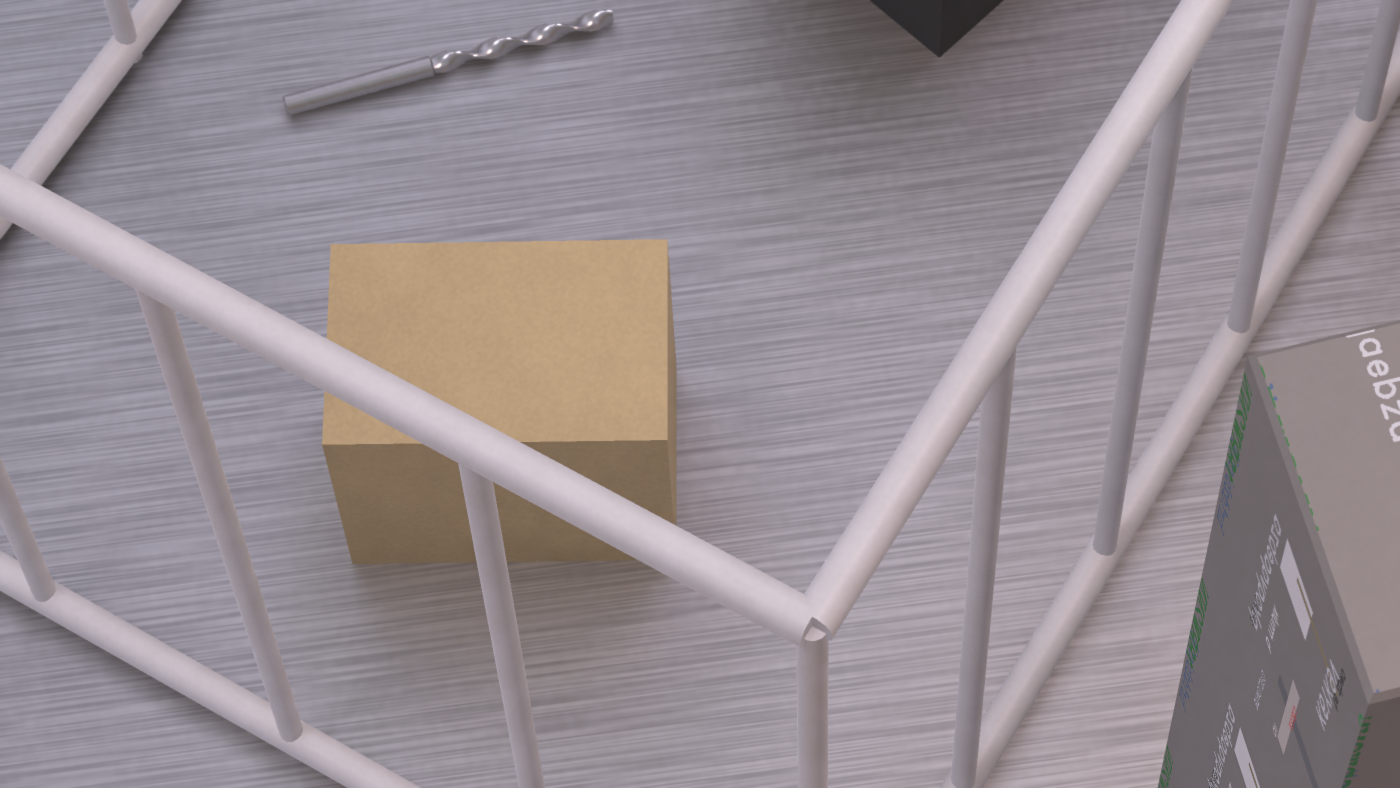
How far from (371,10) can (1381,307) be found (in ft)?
0.581

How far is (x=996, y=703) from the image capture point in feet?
2.051

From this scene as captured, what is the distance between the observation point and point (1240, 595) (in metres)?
0.493

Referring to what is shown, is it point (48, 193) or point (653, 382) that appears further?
point (653, 382)

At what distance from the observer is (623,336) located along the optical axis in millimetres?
613

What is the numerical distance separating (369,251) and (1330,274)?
0.160 m

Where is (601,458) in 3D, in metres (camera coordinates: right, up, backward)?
(-0.015, -0.010, -0.610)

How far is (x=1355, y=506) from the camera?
0.449 metres

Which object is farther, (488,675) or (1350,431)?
(488,675)

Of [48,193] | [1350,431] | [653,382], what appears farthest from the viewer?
[653,382]

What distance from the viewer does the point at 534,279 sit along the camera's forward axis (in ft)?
2.025

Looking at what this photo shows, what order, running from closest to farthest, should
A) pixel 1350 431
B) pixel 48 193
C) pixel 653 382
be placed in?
pixel 1350 431, pixel 48 193, pixel 653 382

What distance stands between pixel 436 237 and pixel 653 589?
0.241 ft

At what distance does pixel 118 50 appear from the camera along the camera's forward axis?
681 millimetres

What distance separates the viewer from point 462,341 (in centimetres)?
61.3

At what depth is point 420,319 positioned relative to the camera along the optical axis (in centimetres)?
61.5

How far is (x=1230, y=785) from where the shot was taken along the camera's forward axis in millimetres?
527

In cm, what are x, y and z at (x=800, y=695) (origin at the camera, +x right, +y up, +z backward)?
(1.2, -3.6, -48.3)

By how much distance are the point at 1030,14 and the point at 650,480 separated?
12.2 centimetres

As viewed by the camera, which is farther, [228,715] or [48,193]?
[228,715]

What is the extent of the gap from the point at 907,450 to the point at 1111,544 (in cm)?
16.4

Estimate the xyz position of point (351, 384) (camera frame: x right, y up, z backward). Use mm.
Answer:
(-41, 1, -480)

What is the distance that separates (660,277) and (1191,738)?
12.0 cm
